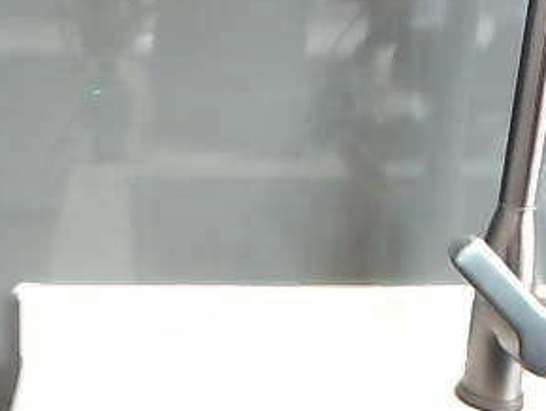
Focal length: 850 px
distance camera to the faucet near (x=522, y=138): 0.586 m.
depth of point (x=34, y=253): 0.623 m.
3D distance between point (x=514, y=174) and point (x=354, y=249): 0.134 m.
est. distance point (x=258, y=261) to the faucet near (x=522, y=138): 0.206 m.
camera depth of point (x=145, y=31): 0.592 m.
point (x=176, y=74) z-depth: 0.604 m.
